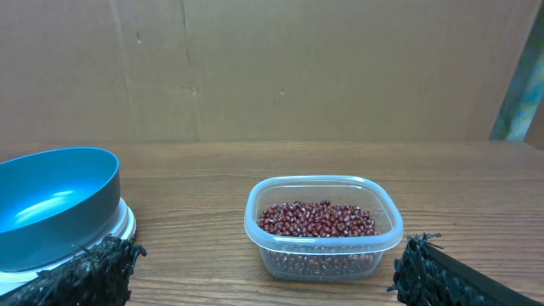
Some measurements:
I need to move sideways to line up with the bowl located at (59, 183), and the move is 0.283m left.
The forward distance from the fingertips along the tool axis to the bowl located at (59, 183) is 0.242m.
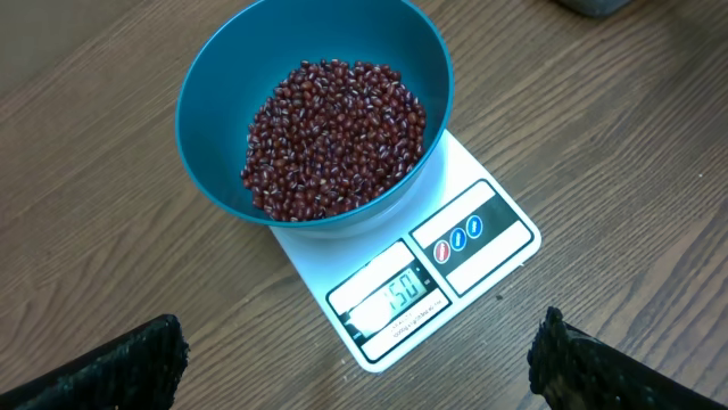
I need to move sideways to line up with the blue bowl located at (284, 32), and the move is 0.057m left.
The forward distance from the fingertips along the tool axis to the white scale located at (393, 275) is 0.138m.
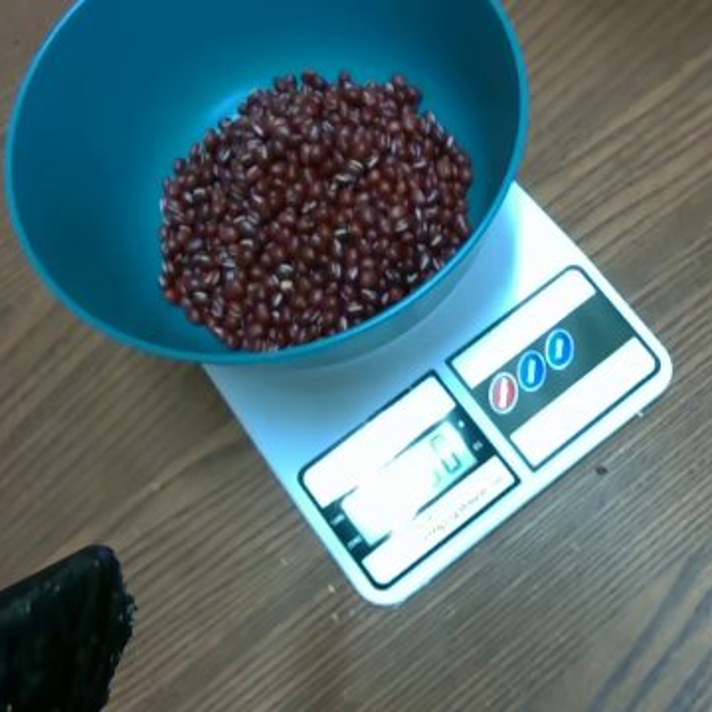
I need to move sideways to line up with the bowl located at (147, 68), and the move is 0.113m left.
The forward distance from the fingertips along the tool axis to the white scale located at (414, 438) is 0.142m.
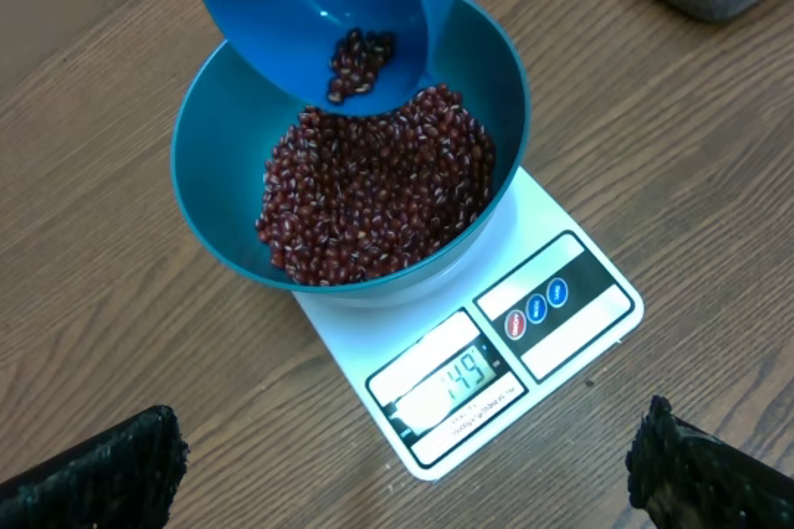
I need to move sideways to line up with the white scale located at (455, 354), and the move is 0.021m right.
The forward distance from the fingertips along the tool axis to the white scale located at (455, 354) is 0.138m.
